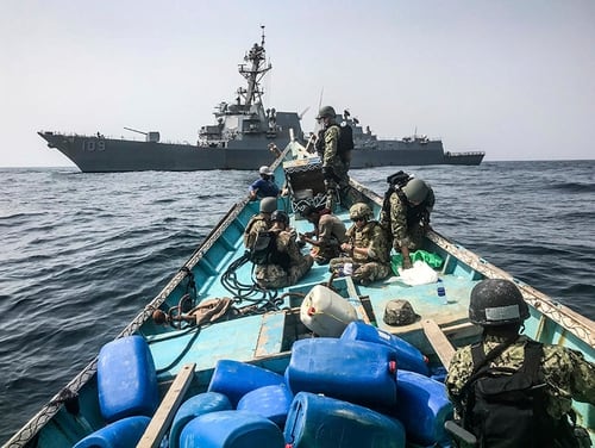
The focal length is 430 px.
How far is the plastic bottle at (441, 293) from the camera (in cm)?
576.2
